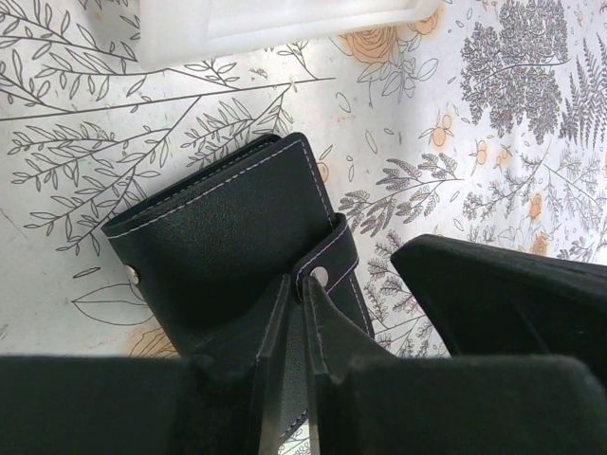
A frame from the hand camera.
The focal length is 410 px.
I'd like the distance from the camera to pixel [586, 423]. Use inches. roughly 1.2 inches
Who is nearer to the camera, pixel [352, 278] or pixel [57, 302]? pixel [57, 302]
which is deeper pixel [111, 430] or pixel [549, 309] pixel [549, 309]
Estimate the camera's range to pixel [251, 438]. Use inches. roughly 2.5 inches
depth of pixel [491, 343]
Use inches. roughly 4.6 inches
For the log: distance between pixel [586, 423] and pixel [491, 343]? Use inches. roughly 3.7 inches
Estimate the true distance between pixel [549, 309] and pixel [251, 438]. Use inches. roughly 3.3 inches
